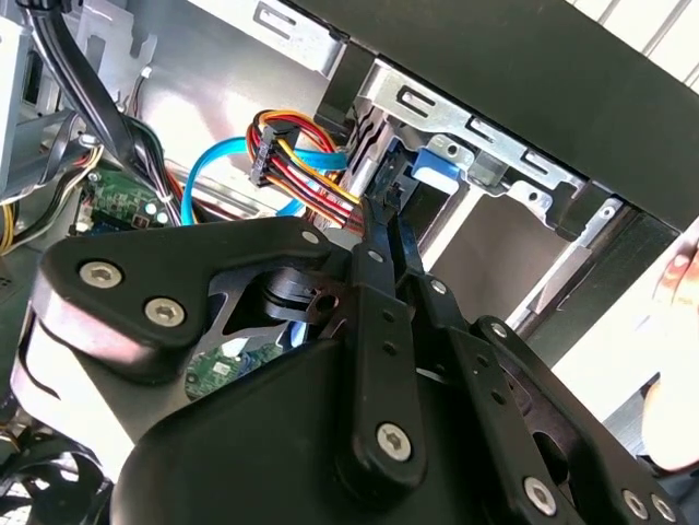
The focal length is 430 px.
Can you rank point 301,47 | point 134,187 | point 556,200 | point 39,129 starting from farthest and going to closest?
point 134,187 → point 39,129 → point 556,200 → point 301,47

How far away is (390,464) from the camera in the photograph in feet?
0.20

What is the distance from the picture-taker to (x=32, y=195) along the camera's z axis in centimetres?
30.9

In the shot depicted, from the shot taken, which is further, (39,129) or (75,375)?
(39,129)

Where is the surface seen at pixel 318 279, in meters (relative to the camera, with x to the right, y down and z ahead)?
(-0.008, 0.005, 0.112)

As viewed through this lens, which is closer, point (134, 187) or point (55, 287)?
point (55, 287)

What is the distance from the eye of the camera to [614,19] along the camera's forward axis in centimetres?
26.6

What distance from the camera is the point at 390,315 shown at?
94 mm

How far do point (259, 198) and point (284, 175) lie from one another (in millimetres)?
170

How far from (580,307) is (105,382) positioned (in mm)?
157

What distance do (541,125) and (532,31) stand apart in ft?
0.09

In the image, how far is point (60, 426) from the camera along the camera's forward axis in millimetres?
77

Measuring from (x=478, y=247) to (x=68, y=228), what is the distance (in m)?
0.30

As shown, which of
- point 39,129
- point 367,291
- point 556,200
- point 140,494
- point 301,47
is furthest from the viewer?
point 39,129

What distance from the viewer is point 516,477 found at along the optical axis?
0.07 meters

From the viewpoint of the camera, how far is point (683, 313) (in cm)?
34.1

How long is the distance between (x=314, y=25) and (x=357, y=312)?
8.3cm

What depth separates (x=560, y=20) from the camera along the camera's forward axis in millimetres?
118

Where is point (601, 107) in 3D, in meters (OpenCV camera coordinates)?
(0.076, -0.046, 0.129)

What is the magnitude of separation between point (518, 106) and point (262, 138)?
0.278 ft

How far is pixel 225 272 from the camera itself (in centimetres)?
8.9

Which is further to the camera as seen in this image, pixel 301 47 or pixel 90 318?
pixel 301 47

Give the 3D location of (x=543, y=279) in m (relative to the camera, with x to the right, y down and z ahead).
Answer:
(0.075, 0.007, 0.166)
